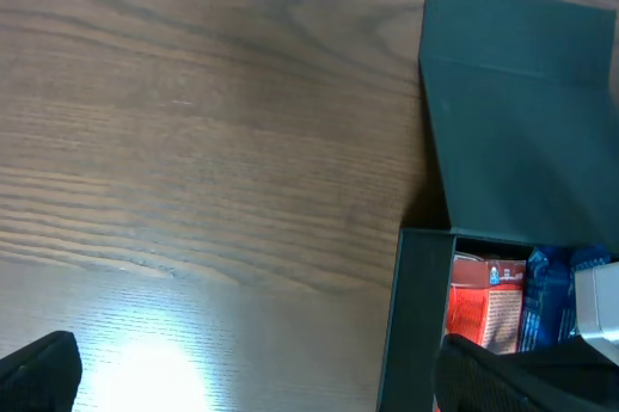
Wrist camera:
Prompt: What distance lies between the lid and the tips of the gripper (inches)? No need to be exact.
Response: 14 inches.

